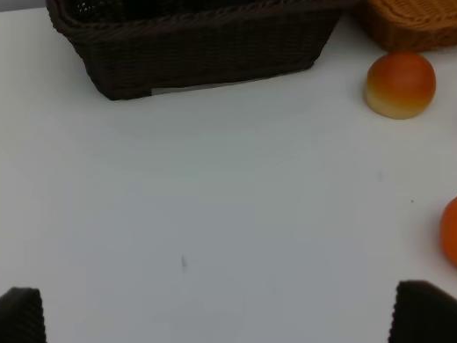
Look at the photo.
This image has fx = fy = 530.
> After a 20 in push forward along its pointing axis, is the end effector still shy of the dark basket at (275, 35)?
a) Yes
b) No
b
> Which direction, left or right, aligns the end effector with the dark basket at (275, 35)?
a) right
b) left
a
